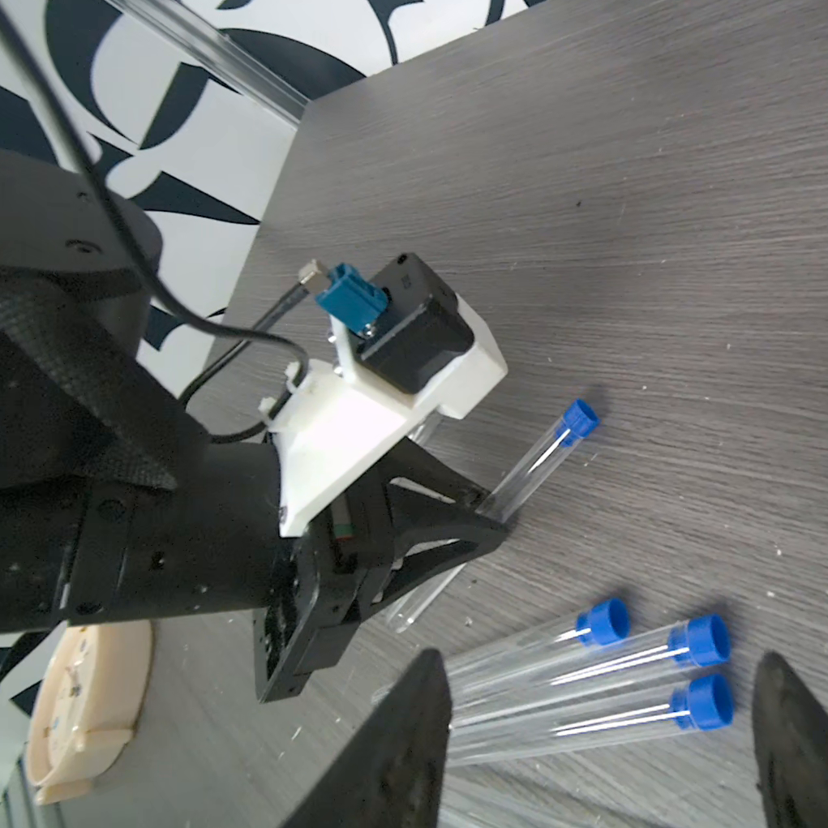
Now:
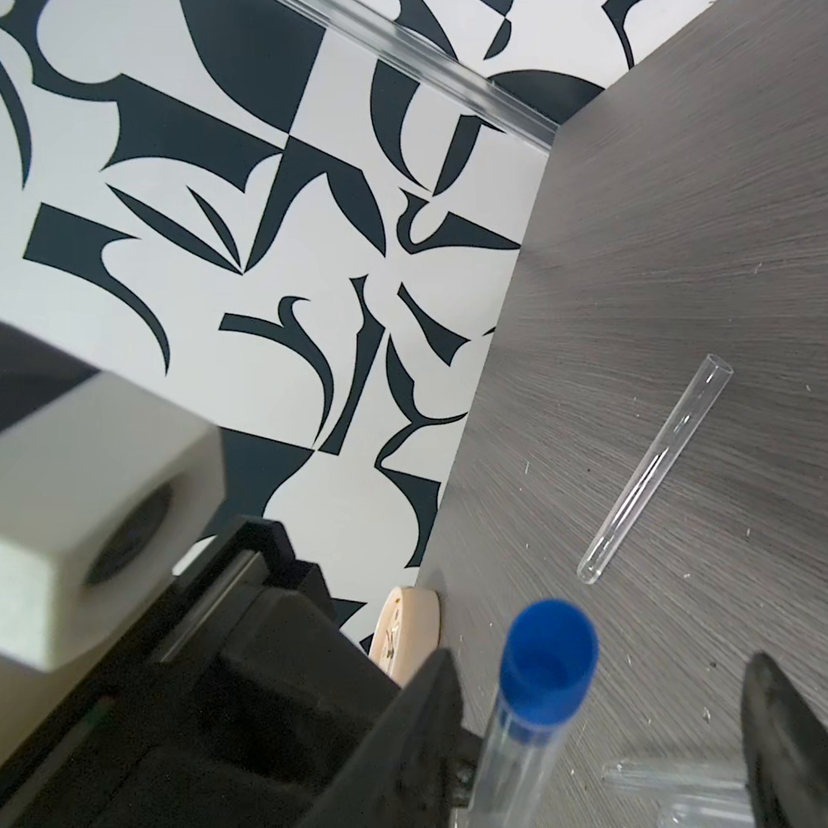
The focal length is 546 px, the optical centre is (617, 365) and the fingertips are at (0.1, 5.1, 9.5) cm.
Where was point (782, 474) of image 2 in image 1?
[529, 426]
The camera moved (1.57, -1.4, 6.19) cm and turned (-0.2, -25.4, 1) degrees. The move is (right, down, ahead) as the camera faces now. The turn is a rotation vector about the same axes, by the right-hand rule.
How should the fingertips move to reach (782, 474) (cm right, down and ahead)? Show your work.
Match in image 1: (529, 426)
Lens distortion: small
Without the rotation = (529, 426) rotated by (0.2, 25.4, -1) degrees = (777, 425)
Shift in y = 425 - 474 = -49 px
Pixels from centre = 425 - 365 = 60 px
Depth = (focal length · move down - pixels from centre · move ahead) / shift = (546 · (-1.4) - 60 · 6.19) / (-49) = (-764.4 - 371.4) / (-49) = -1135.8 / (-49) = 23.2 cm
Right of the camera ≈ 7.0 cm
Down from the camera ≈ 4.4 cm
Offset = (right, down, depth) - fingertips = (7.0, 4.4, 23.2) - (0.1, 5.1, 9.5) = (6.9, -0.7, 13.7) cm
Between the fingers? no
